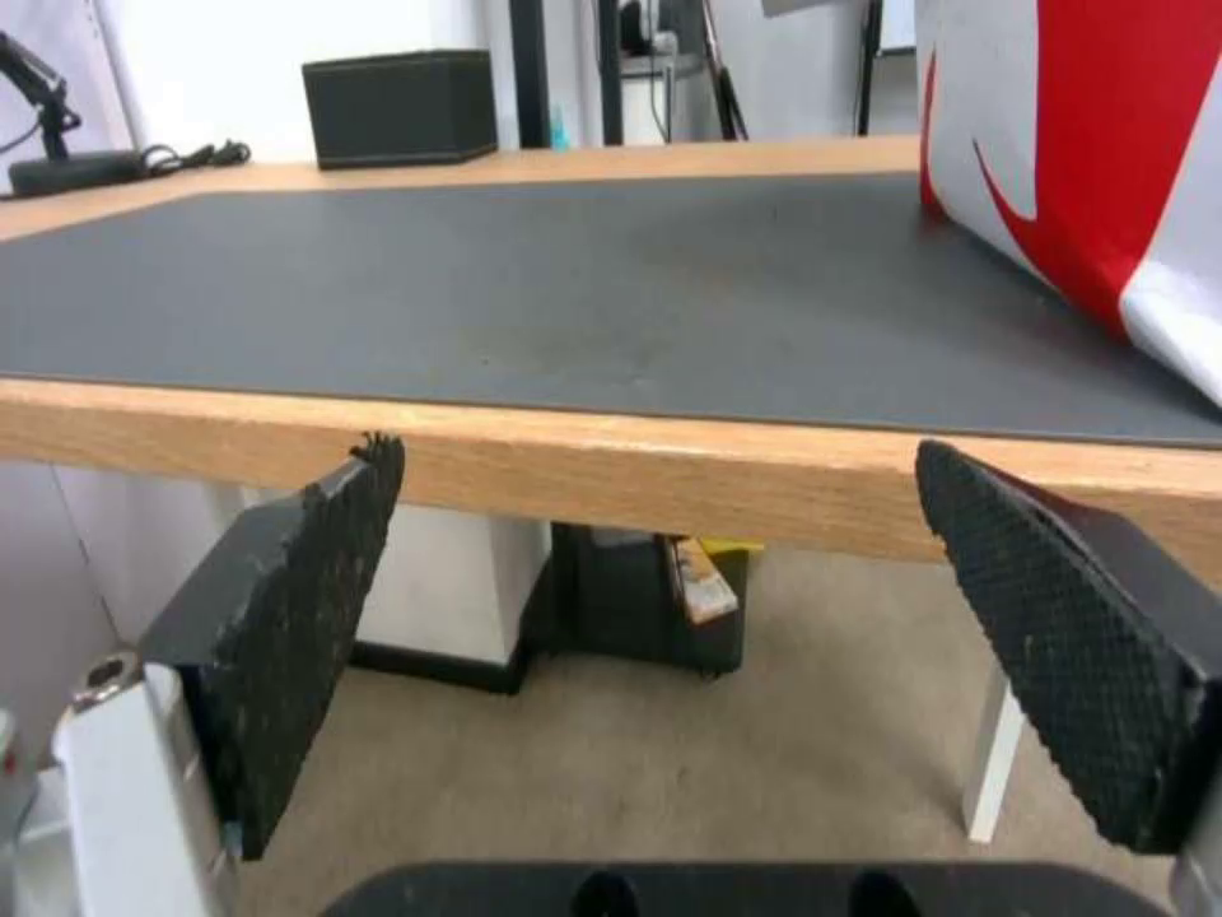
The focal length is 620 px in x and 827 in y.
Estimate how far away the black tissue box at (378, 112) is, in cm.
75.5
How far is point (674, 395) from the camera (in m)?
0.252
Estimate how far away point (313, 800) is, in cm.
106.0
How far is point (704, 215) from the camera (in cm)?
45.5
